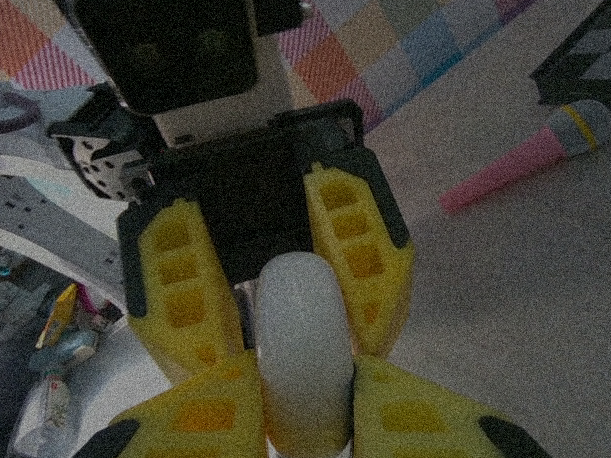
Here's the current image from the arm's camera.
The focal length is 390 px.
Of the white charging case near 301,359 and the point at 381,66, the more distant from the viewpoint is the point at 381,66.
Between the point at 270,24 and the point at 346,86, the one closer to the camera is the point at 270,24.
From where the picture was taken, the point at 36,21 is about 22.0 inches away.
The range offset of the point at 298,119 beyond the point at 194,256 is 1.6 inches.
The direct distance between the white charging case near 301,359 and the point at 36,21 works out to 27.7 inches.
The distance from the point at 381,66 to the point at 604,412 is 24.0 inches.
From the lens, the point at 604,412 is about 10.4 inches away.
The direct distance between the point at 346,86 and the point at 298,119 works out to 23.6 inches.
